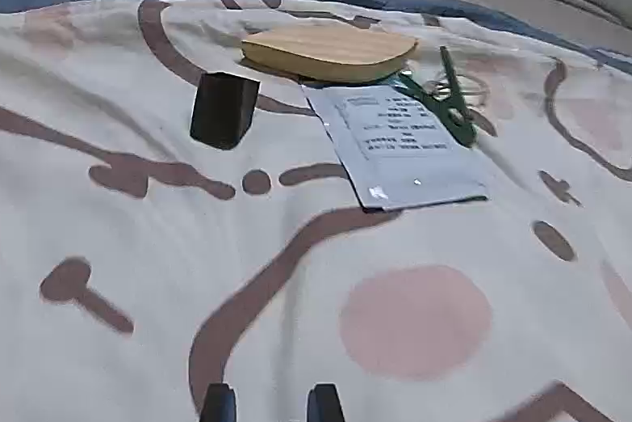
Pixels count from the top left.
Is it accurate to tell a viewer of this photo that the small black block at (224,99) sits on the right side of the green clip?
No

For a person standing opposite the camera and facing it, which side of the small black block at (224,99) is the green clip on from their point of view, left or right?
Left

